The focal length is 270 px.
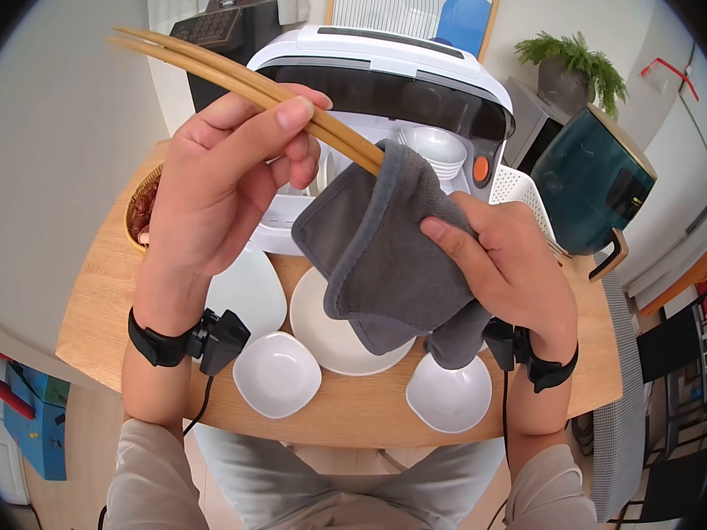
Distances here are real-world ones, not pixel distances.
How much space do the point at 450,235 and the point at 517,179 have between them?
44.5cm

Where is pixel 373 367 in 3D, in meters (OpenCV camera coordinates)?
(0.026, 0.132, 0.331)

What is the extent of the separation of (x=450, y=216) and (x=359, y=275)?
2.69 inches

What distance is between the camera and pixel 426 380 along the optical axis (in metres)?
0.297

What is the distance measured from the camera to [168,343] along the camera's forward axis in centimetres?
16.4

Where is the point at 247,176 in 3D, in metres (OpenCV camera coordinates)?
(-0.063, -0.054, 0.149)

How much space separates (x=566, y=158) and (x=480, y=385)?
1.465ft

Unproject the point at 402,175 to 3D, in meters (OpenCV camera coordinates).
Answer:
(0.025, -0.045, 0.130)

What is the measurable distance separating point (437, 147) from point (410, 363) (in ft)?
1.217

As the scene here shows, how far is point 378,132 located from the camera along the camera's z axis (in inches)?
18.67

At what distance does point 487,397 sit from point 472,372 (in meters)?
0.042

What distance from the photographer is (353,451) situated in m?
0.875

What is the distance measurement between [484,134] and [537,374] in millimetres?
445

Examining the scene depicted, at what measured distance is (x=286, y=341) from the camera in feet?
1.011

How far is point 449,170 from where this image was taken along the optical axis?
43.5 cm

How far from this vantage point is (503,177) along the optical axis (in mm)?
473

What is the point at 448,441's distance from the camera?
0.977 ft

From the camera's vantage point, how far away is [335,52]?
9.36 inches
